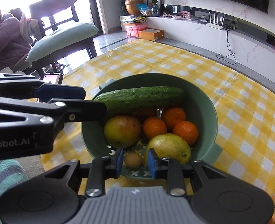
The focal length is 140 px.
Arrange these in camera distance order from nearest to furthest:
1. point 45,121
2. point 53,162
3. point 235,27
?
point 45,121
point 53,162
point 235,27

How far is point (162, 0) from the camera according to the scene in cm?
165.6

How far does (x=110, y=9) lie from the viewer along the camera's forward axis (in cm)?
209.1

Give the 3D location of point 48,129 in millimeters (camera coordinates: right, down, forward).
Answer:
(-44, 8, 61)

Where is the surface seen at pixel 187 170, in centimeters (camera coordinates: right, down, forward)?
(3.3, 3.8, 8.4)

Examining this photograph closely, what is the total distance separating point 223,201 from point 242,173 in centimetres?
21.7

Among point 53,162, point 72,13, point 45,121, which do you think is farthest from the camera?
point 72,13

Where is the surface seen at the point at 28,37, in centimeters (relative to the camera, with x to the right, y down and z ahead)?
(-108.0, -76.2, 95.9)

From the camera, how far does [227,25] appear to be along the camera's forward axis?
4.017 feet

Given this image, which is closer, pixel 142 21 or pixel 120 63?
pixel 120 63

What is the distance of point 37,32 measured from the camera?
0.96 meters

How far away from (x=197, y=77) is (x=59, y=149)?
0.40m

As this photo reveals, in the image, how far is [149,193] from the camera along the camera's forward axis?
0.173ft

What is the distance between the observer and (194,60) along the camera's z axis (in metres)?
0.46

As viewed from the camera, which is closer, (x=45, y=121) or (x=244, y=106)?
(x=45, y=121)

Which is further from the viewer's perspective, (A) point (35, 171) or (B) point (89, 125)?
(A) point (35, 171)

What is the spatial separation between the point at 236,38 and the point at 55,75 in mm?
1637

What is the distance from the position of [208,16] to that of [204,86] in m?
1.69

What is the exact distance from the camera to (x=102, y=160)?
0.301 feet

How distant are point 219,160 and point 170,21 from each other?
189.5cm

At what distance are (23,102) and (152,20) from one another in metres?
2.18

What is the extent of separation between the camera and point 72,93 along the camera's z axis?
0.14m

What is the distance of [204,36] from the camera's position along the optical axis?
137.4 centimetres
